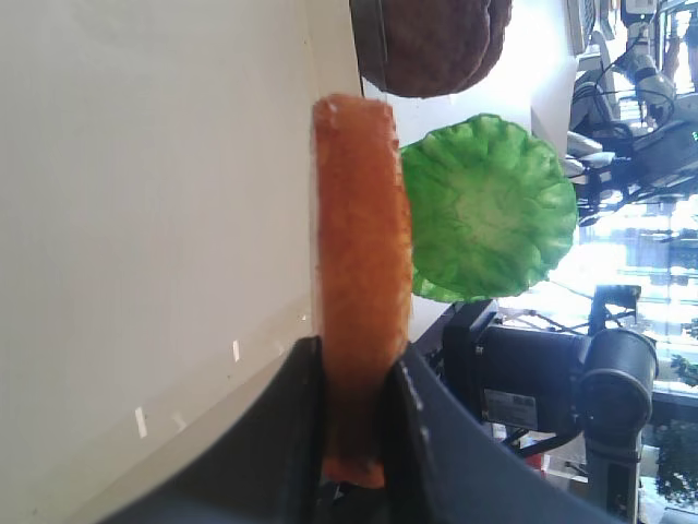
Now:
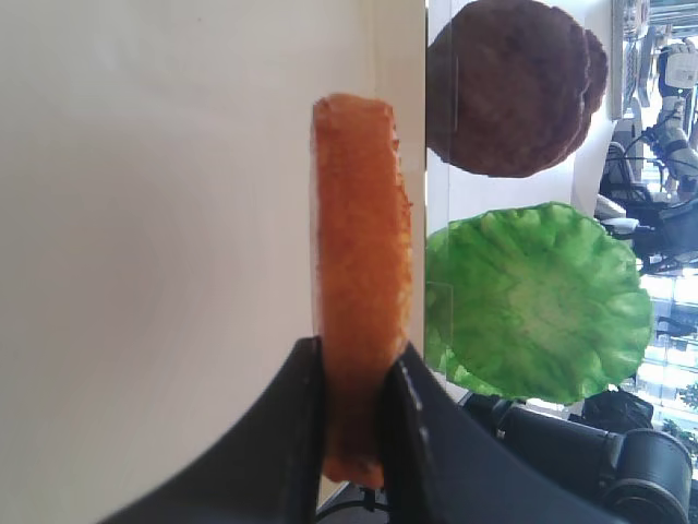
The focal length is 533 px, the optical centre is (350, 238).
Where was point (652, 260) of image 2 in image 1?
[631, 190]
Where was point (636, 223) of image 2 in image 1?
[612, 155]
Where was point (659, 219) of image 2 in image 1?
[634, 150]
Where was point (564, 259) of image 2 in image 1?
[497, 164]
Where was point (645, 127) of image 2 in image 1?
[612, 59]
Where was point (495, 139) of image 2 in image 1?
[420, 62]
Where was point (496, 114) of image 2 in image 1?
[418, 39]
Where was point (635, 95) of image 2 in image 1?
[597, 28]
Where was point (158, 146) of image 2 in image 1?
[110, 86]
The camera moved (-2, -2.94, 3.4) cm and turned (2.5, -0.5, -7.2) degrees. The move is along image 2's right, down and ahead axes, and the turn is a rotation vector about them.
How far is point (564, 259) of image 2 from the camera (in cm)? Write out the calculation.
In image 1: (497, 164)
Lens distortion: small
With the camera's turn undone = (497, 164) rotated by (-2.5, 0.5, 7.2) degrees = (508, 207)
Parallax in x = 508 - 564 = -56 px
Pixels from centre = 508 - 350 = 158 px
Depth = (focal length · move right - pixels from centre · move ahead) / parallax = (533 · (-2) - 158 · 3.4) / (-56) = (-1066 - 537.2) / (-56) = -1603.2 / (-56) = 28.6 cm
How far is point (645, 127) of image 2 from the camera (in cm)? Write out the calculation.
In image 1: (612, 59)
Lens distortion: small
With the camera's turn undone = (612, 59) rotated by (-2.5, 0.5, 7.2) degrees = (633, 118)
Parallax in x = 633 - 645 = -12 px
Pixels from centre = 633 - 350 = 283 px
Depth = (focal length · move right - pixels from centre · move ahead) / parallax = (533 · (-2) - 283 · 3.4) / (-12) = (-1066 - 962.2) / (-12) = -2028.2 / (-12) = 169.0 cm
